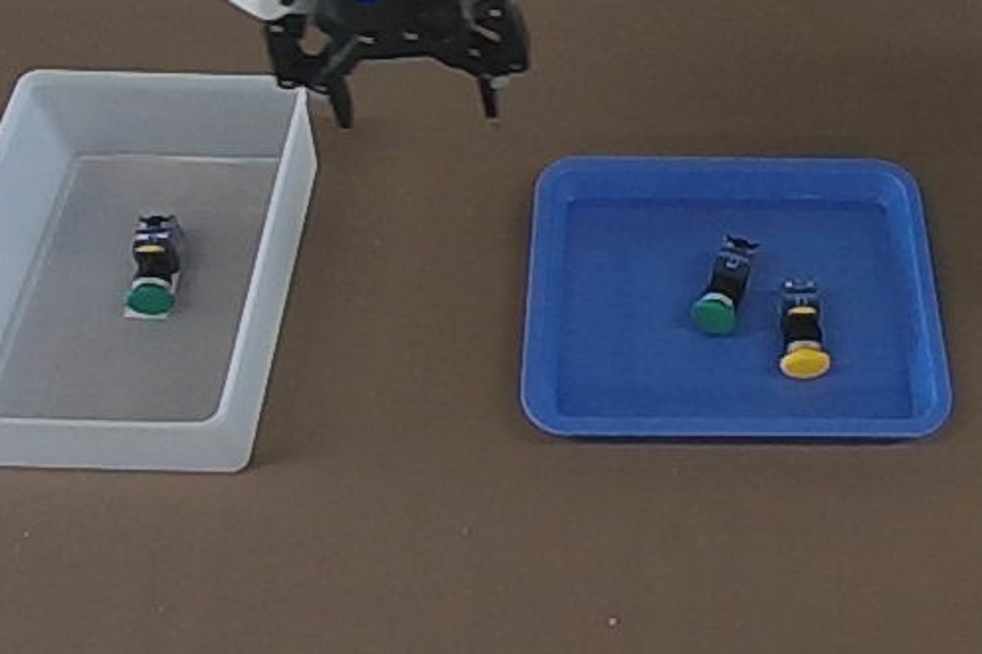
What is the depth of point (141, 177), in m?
1.079
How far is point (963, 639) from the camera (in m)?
0.859
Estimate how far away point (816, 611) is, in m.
0.868
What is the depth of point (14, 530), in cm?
89.3
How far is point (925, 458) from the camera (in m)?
0.941
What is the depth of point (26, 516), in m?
0.899
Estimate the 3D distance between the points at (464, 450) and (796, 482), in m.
0.256
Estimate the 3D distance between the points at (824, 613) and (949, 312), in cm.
27.6
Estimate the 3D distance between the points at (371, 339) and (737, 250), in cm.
30.9
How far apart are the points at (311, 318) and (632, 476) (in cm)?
29.9
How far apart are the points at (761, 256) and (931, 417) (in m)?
0.197
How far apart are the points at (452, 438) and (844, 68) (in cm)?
51.8
